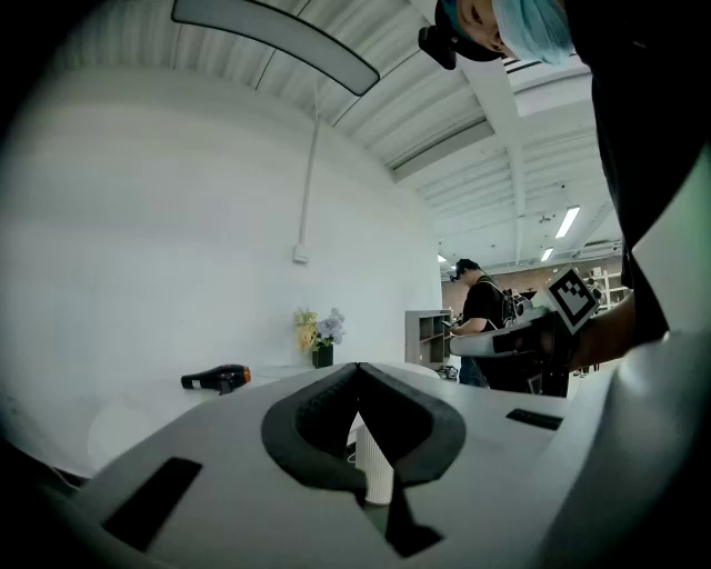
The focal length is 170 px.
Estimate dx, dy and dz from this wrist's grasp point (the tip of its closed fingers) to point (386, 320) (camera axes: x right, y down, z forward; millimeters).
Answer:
(230, 238, 1209)

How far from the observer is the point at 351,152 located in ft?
4.35

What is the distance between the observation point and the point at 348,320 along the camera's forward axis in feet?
3.53

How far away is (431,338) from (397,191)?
1623 millimetres

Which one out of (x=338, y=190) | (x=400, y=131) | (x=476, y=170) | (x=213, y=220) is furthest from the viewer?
(x=476, y=170)

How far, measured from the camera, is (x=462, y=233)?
311.0 cm

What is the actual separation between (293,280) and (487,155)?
2.17 meters

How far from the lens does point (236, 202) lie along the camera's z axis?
2.276 feet

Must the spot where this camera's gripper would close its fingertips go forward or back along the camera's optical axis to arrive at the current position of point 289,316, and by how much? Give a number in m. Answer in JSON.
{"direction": "forward", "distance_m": 0.720}

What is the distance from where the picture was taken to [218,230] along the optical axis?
636mm

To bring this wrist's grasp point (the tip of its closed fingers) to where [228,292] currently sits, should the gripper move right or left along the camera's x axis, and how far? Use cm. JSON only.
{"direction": "left", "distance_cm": 58.6}

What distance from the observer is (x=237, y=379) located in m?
0.45

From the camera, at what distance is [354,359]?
1.07 m

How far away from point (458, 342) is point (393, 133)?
1968mm

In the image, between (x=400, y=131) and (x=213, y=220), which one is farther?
(x=400, y=131)

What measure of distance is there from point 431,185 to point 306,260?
205.5cm

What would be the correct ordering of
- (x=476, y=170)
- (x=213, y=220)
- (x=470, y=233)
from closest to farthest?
(x=213, y=220) → (x=476, y=170) → (x=470, y=233)

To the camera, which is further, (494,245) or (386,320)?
(494,245)

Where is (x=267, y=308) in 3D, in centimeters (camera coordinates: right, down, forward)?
(-43.7, 11.7, 76.1)

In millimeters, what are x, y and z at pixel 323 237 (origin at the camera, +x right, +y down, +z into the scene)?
(-206, -299, 1025)

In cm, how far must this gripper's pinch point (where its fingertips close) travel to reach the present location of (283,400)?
6.3

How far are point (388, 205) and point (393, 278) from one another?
748mm

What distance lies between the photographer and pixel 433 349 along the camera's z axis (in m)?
1.63

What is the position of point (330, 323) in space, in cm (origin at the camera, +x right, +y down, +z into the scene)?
(-11.8, 18.1, 74.8)

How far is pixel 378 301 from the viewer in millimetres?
1281

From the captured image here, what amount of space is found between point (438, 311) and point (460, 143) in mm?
1767

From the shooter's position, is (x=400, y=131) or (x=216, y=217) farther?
(x=400, y=131)
